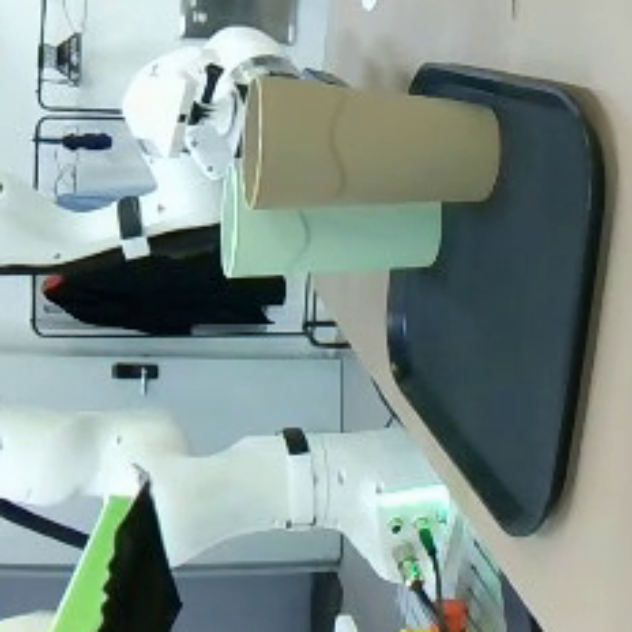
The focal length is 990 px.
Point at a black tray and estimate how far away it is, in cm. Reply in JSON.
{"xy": [488, 325], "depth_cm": 63.5}
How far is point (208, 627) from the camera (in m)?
4.972
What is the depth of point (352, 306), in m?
1.015
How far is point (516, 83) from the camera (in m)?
0.576
